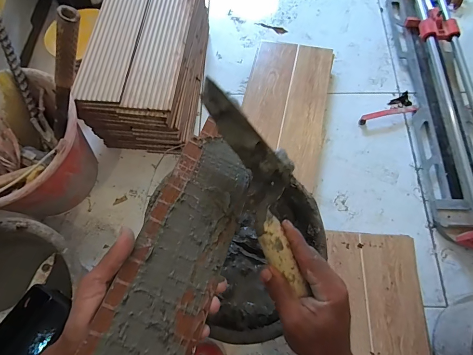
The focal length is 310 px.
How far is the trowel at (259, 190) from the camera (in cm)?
34.1
